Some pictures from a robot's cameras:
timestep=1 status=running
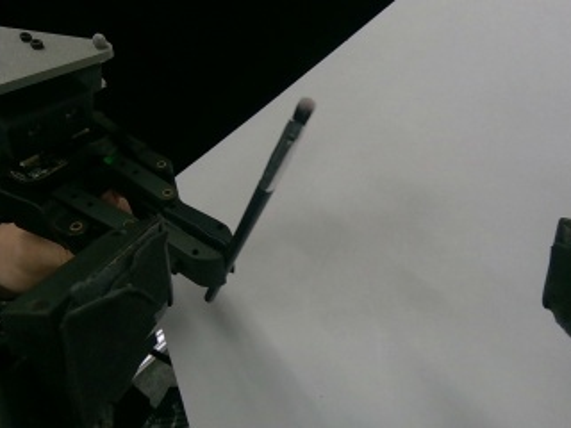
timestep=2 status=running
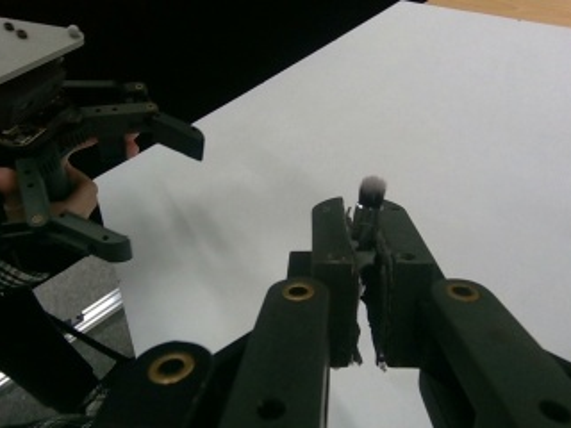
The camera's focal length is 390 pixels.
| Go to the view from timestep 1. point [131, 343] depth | 7.6 centimeters |
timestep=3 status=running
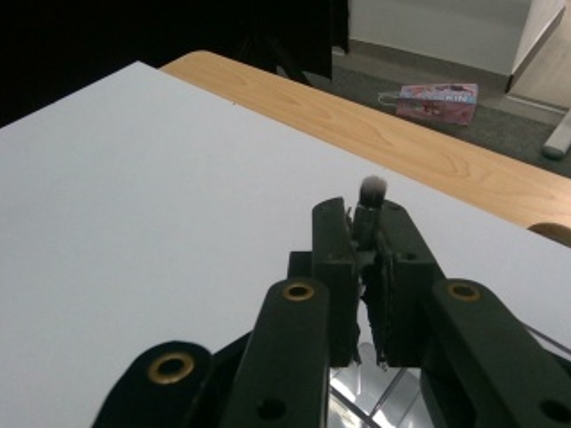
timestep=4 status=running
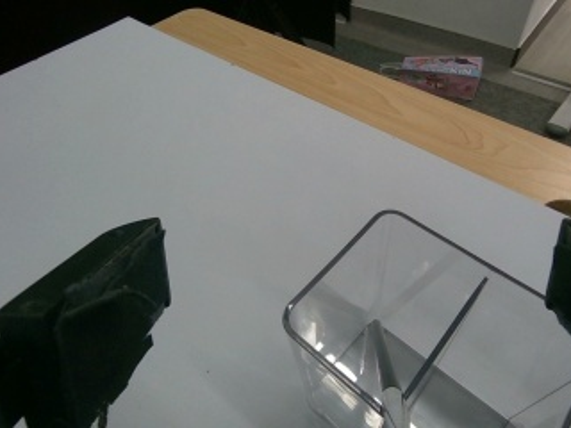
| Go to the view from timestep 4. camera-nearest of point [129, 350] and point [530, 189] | Point [129, 350] |
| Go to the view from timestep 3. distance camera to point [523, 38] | 137.2 centimeters |
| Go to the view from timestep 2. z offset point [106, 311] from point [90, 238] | 110.2 centimeters |
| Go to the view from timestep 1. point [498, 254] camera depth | 21.2 centimeters |
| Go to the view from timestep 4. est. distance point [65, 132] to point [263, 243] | 23.1 centimeters |
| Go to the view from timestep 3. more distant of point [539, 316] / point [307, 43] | Point [307, 43] |
